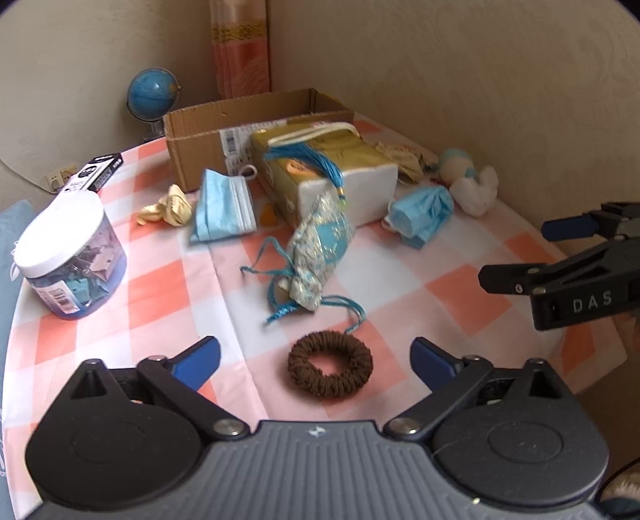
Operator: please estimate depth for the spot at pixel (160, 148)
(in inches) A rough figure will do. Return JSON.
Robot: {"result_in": 17}
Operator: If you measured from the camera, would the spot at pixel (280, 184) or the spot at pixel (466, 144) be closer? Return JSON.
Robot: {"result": "spot at pixel (280, 184)"}
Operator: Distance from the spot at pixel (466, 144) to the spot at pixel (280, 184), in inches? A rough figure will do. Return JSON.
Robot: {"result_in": 11}
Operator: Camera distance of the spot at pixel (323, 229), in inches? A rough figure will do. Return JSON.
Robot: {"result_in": 8}
